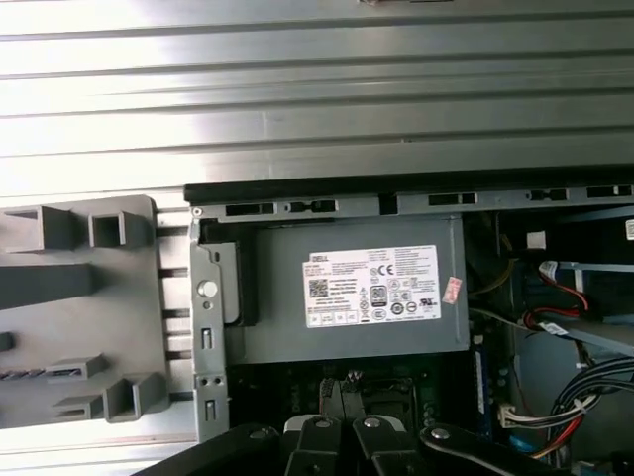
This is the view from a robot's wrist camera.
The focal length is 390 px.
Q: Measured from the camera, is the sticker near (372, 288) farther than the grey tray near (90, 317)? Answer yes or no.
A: no
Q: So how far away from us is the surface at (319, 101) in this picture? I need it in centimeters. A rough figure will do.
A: Looks like 38 centimeters.
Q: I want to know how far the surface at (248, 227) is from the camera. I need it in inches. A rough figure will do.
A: Estimated at 9 inches.
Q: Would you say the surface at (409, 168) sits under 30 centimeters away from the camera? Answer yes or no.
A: no
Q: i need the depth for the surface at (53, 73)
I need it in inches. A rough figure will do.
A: 15 inches.
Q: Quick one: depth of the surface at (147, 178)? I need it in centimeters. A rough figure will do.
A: I'd estimate 38 centimeters.
